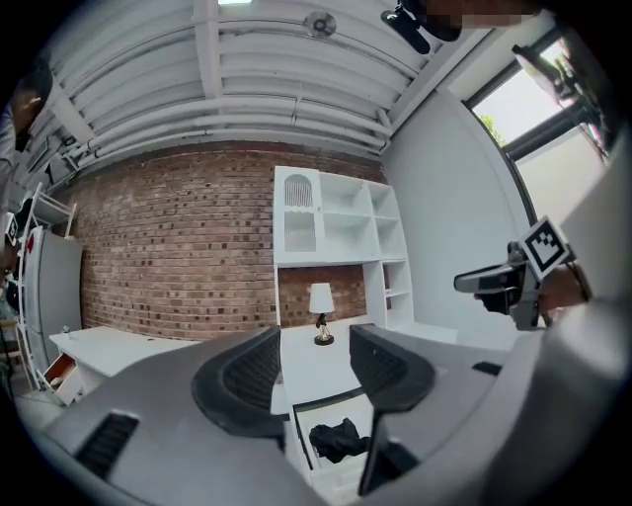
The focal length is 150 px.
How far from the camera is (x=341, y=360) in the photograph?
2.109ft

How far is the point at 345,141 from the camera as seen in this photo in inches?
54.52

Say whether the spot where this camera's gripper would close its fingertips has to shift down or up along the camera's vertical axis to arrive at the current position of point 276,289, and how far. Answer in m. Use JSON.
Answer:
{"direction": "down", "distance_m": 0.148}

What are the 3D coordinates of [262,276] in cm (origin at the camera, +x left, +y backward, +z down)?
(40.3, -107.2, 18.1)

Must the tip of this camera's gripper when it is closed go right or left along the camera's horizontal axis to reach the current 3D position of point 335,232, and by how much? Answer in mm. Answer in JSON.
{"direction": "right", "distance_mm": 150}

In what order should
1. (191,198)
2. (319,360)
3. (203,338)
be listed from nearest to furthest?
1. (319,360)
2. (203,338)
3. (191,198)

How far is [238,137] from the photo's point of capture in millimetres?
1227

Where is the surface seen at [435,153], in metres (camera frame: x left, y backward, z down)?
(-1.143, -1.040, -0.940)

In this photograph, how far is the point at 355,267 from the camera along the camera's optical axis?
128.7 centimetres

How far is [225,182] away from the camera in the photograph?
3.707 feet

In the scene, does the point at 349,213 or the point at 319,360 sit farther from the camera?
the point at 349,213

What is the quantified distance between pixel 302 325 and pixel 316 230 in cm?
72.3

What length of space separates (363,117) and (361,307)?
84.39 inches

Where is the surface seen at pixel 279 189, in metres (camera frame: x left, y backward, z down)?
(0.227, -0.883, -0.395)

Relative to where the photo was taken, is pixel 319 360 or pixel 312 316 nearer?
pixel 319 360

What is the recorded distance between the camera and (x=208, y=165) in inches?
43.90

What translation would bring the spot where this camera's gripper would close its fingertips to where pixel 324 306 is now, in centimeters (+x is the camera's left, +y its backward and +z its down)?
(-4.2, -75.8, 27.8)

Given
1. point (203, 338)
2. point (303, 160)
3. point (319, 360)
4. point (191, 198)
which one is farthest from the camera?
point (303, 160)

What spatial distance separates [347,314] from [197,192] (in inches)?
65.43

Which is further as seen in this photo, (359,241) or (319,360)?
(359,241)

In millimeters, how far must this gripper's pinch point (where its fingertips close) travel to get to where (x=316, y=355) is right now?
785

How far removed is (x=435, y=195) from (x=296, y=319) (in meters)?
1.64

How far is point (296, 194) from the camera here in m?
0.91

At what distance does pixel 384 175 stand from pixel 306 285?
1.65 meters

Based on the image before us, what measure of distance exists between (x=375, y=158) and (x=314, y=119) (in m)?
0.93

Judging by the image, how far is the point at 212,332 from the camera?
89.1cm

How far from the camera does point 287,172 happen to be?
3.033 ft
